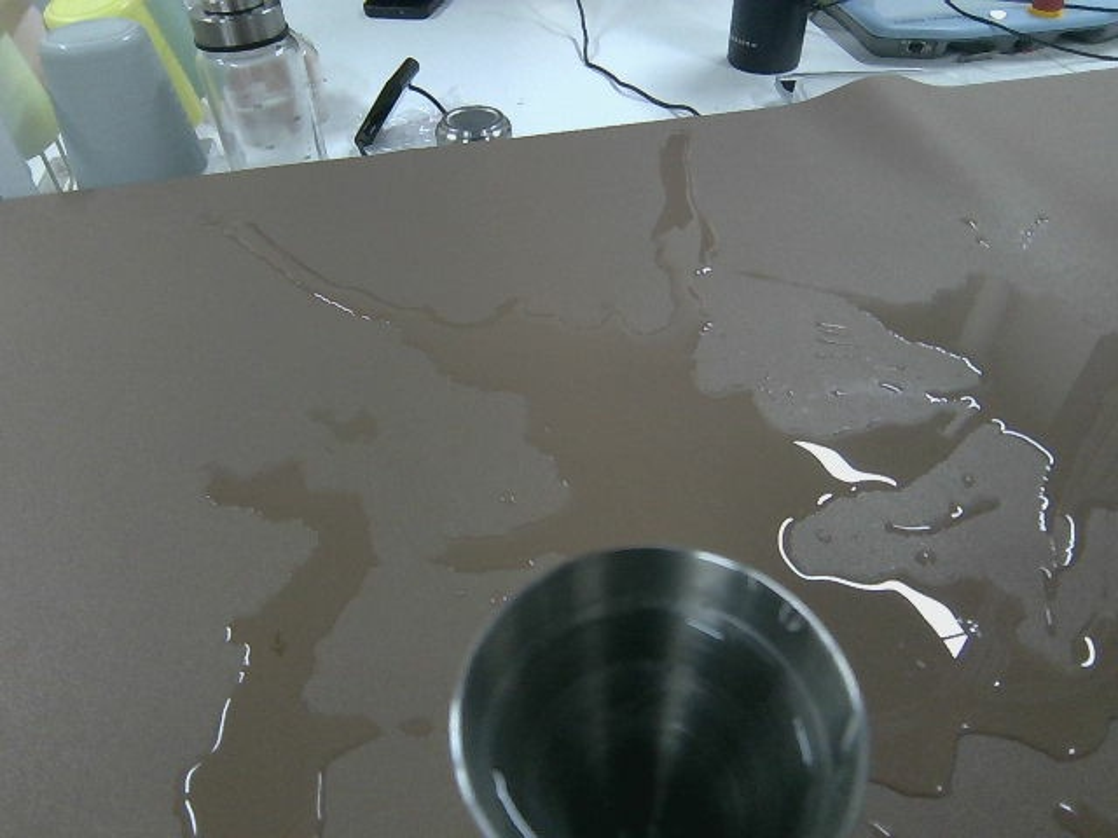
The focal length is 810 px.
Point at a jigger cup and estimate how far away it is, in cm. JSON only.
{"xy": [654, 693], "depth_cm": 12.1}
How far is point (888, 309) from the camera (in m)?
0.337
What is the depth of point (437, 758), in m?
0.208
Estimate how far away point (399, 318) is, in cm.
34.3
